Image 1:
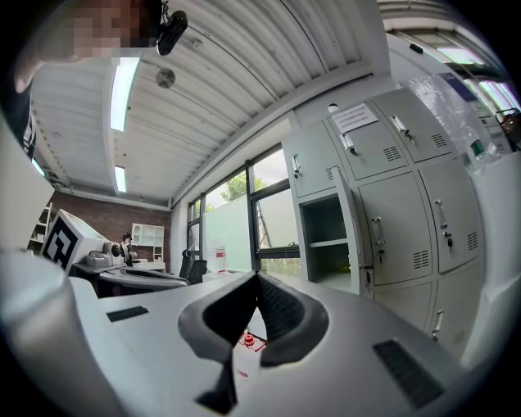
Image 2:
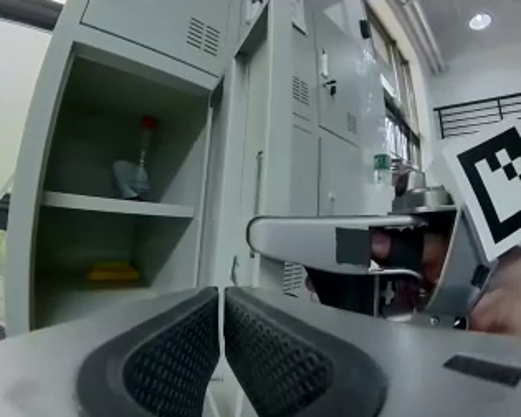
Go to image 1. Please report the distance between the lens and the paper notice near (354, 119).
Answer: approx. 0.47 meters
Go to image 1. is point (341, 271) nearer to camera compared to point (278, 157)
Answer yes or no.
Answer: yes
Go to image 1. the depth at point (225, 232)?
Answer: approx. 2.21 meters
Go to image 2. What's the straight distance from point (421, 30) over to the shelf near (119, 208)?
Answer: approx. 6.84 meters
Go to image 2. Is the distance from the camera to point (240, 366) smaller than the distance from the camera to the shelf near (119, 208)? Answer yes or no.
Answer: yes
